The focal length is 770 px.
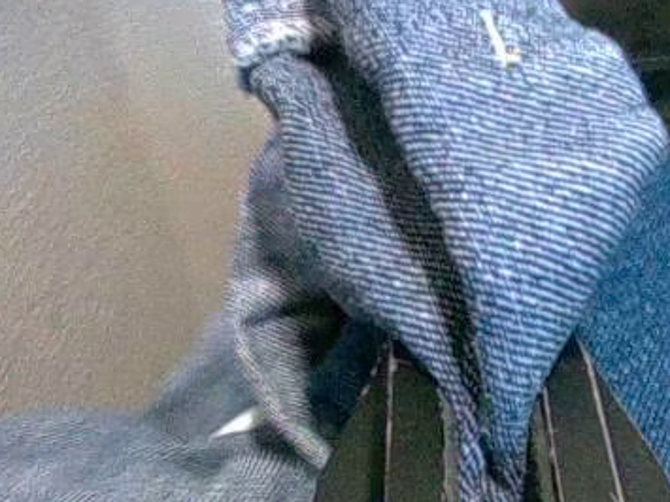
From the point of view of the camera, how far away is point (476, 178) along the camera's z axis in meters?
0.086

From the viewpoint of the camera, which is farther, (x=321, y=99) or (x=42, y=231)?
(x=42, y=231)

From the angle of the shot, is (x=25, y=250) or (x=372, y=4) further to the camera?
(x=25, y=250)

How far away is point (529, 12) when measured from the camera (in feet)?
0.356

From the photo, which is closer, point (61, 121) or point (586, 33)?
point (586, 33)

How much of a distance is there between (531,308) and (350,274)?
0.074 feet

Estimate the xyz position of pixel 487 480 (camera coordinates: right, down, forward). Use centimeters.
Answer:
(1.6, 2.4, 8.1)

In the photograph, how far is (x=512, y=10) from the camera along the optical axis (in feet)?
0.352

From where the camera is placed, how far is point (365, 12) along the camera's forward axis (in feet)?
0.319

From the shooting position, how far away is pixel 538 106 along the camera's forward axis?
9.5 cm

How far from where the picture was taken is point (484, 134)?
90 mm

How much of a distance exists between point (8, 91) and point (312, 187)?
358mm

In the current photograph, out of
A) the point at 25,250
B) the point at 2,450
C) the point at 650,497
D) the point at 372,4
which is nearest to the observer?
the point at 650,497

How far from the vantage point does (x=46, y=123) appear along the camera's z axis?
440 mm

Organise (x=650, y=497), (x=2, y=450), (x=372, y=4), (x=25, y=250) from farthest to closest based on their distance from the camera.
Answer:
(x=25, y=250) > (x=2, y=450) > (x=372, y=4) > (x=650, y=497)

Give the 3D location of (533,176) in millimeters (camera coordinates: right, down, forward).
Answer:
(23, -9, 88)

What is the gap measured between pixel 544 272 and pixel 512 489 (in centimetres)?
2.3

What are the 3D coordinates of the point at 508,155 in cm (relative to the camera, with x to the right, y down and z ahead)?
(2.0, -1.1, 8.9)

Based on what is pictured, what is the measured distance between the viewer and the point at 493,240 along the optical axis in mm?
82

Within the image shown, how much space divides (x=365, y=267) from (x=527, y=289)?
0.065 feet

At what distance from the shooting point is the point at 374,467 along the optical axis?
77 millimetres

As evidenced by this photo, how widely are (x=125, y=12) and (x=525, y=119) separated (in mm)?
457

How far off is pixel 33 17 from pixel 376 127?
0.393 m
